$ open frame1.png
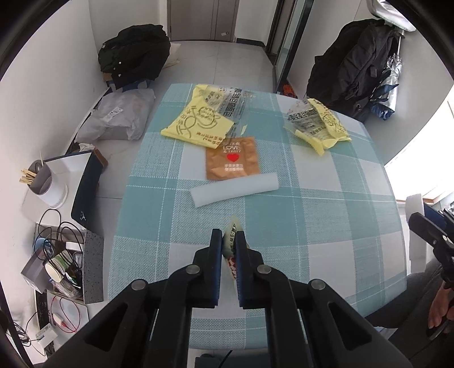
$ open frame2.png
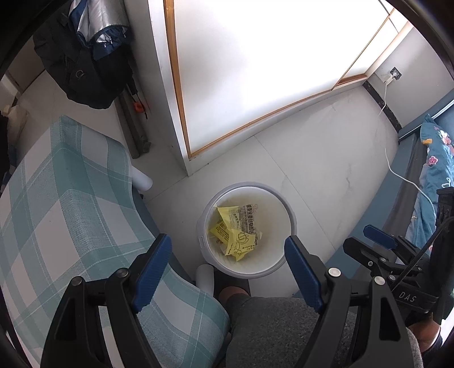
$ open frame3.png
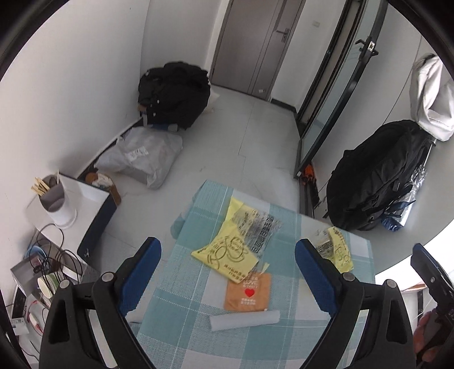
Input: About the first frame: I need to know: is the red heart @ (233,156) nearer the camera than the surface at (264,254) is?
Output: No.
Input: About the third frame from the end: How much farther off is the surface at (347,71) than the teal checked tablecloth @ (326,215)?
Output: ~117 millimetres.
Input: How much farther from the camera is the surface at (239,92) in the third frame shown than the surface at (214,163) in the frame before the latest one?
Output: 1417 millimetres.
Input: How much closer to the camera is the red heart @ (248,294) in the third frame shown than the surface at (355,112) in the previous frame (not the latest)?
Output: 588 millimetres.
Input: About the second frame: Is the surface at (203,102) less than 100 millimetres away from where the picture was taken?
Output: No.
